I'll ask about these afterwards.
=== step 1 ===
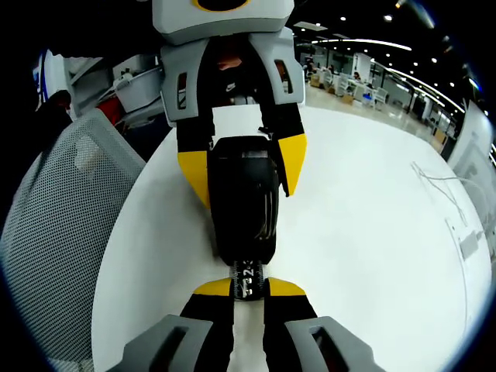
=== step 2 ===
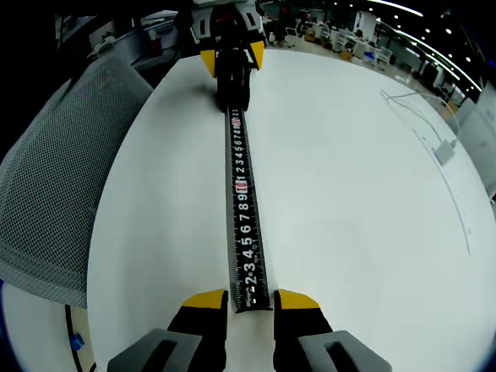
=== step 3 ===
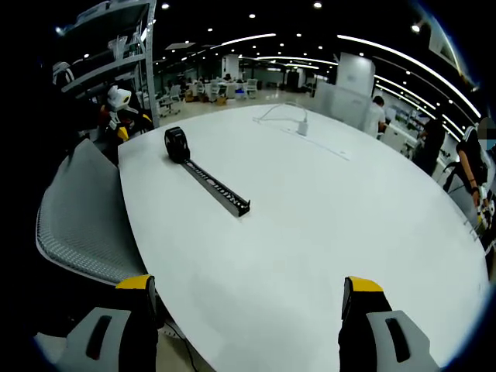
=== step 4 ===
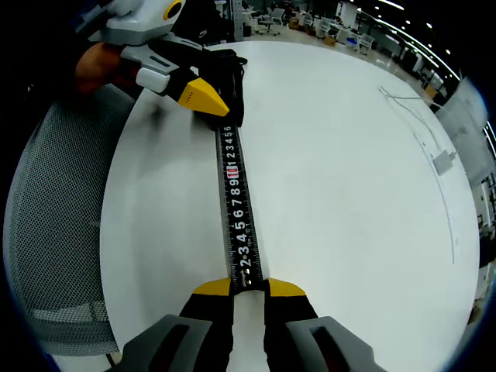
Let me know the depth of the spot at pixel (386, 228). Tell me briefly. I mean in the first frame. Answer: About 148 mm.
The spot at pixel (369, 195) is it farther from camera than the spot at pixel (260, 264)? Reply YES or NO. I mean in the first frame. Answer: YES
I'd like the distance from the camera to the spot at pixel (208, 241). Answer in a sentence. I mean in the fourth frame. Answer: It's roughly 136 mm from the lens.
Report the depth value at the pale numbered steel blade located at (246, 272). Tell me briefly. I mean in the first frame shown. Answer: Depth: 118 mm.
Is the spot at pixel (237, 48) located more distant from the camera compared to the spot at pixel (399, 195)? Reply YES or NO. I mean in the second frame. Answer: YES
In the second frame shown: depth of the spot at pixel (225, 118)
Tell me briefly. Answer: Around 232 mm.
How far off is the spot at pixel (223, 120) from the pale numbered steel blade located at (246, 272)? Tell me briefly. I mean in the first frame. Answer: About 357 mm apart.
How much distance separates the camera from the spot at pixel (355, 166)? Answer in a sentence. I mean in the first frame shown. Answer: It's about 223 mm away.
